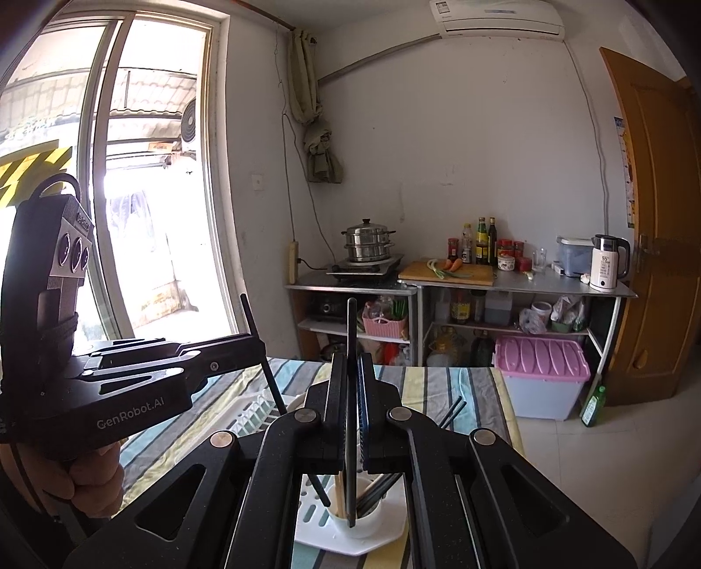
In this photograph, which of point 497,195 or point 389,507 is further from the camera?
point 497,195

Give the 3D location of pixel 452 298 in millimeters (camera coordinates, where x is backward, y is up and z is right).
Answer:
(-1443, -26, 588)

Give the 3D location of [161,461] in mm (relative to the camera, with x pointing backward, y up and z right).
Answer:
(-345, -321, -356)

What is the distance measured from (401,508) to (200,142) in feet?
5.118

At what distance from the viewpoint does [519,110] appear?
102.5 centimetres

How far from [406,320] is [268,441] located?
127.4cm

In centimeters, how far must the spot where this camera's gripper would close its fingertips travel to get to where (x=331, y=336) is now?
162.4

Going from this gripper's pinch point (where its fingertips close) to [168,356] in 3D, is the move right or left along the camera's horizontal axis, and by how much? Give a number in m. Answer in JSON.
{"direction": "left", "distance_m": 0.111}

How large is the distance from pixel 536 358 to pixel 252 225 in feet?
5.199

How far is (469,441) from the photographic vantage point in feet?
0.211

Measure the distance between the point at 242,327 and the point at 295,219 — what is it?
26.78 inches

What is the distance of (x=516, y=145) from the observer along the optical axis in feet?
3.663

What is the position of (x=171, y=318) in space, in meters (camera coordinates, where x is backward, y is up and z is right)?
(-3.154, -0.350, -2.459)

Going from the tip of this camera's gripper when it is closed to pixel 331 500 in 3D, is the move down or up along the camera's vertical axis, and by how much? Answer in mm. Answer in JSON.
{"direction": "down", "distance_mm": 208}

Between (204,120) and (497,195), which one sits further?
(497,195)

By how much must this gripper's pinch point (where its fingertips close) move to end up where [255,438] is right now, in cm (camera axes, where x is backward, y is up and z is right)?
(5.7, -0.9, -3.0)

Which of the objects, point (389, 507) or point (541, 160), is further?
point (541, 160)

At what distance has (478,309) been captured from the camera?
1401mm

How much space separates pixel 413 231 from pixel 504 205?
0.579 meters

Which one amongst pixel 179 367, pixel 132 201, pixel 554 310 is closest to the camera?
pixel 179 367

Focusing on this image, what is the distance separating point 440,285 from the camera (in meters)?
1.123

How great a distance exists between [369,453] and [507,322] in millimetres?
1530

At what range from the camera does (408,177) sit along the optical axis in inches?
58.30

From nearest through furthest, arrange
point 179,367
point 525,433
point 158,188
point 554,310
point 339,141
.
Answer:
point 179,367 < point 525,433 < point 554,310 < point 339,141 < point 158,188

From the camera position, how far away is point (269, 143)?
127.3 cm

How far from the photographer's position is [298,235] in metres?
1.557

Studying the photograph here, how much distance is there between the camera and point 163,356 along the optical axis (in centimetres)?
13.4
